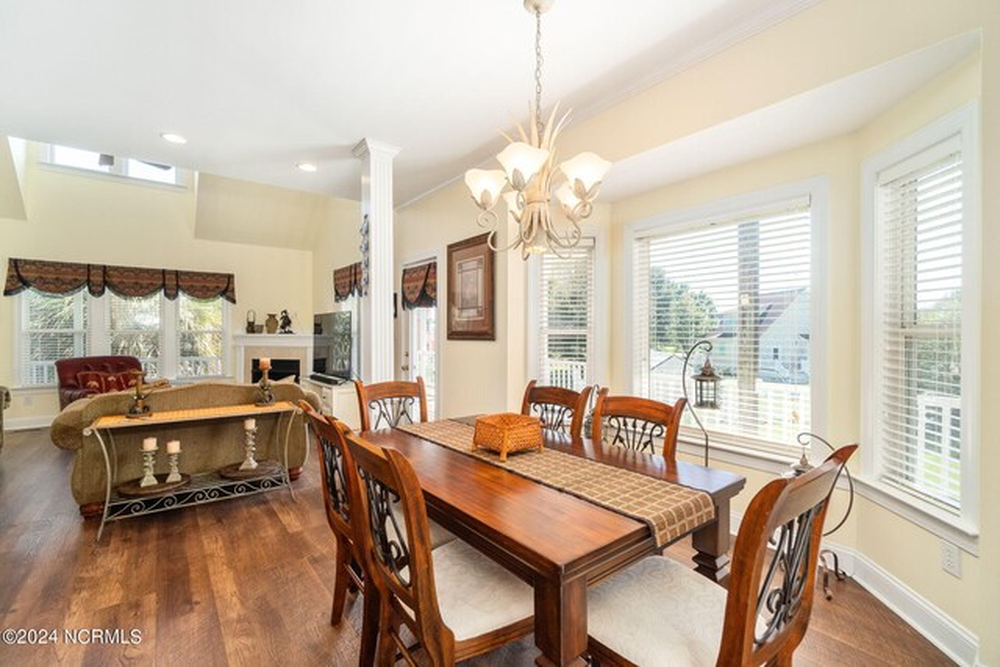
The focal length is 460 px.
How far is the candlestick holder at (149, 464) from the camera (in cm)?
309.8
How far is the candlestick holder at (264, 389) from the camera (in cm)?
353.3
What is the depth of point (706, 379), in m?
2.802
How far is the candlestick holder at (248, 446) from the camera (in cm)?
351.2
